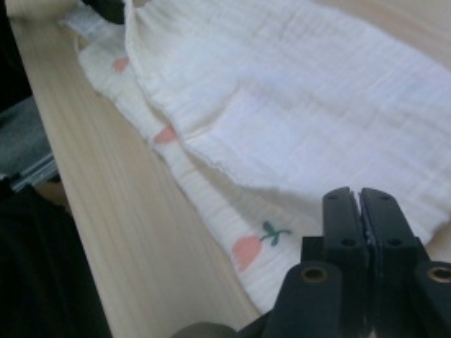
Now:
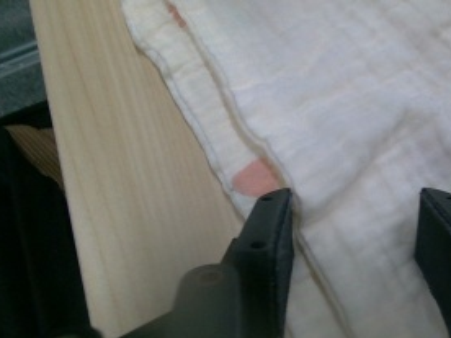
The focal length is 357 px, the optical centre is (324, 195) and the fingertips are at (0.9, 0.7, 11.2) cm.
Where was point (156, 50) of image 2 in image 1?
[106, 89]
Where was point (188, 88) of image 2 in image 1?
[126, 102]
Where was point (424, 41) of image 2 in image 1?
[250, 40]
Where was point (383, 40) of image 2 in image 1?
[230, 46]
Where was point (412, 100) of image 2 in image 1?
[245, 71]
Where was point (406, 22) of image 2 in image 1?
[241, 34]
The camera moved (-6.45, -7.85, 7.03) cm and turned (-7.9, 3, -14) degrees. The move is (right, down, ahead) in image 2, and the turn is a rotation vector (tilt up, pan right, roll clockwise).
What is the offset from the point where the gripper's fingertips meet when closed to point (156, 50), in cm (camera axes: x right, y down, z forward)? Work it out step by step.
In image 1: (106, 89)
Lens distortion: small
Without the rotation = (106, 89) rotated by (7.9, -3, 14) degrees = (106, -30)
Disparity in y = -30 - 50 = -80 px
Pixels from centre = -30 - 195 = -225 px
Depth = (focal length × move down - pixels from centre × move ahead) / disparity = (357 × (-7.85) - (-225) × 7.03) / (-80) = (-2802.45 - (-1581.75)) / (-80) = -1220.7 / (-80) = 15.3 cm
Right of the camera = (x - centre x) × depth / focal length = (156 - 324) × 15.3 / 357 = -7.2 cm
Down from the camera = (y - centre y) × depth / focal length = (50 - 195) × 15.3 / 357 = -6.2 cm
Offset = (right, down, depth) - fingertips = (-7.2, -6.2, 15.3) - (0.9, 0.7, 11.2) = (-8.1, -6.9, 4.1) cm
If I closed now, would that point be between the fingertips? no
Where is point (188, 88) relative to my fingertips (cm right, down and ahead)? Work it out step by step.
In image 1: (126, 102)
Lens distortion: small
Without the rotation = (126, 102) rotated by (7.9, -3, 14) degrees = (126, -9)
Disparity in y = -9 - 88 = -97 px
Pixels from centre = -9 - 195 = -204 px
Depth = (focal length × move down - pixels from centre × move ahead) / disparity = (357 × (-7.85) - (-204) × 7.03) / (-97) = (-2802.45 - (-1434.12)) / (-97) = -1368.33 / (-97) = 14.1 cm
Right of the camera = (x - centre x) × depth / focal length = (188 - 324) × 14.1 / 357 = -5.4 cm
Down from the camera = (y - centre y) × depth / focal length = (88 - 195) × 14.1 / 357 = -4.2 cm
Offset = (right, down, depth) - fingertips = (-5.4, -4.2, 14.1) - (0.9, 0.7, 11.2) = (-6.3, -4.9, 2.9) cm
If I closed now, would that point be between the fingertips? no
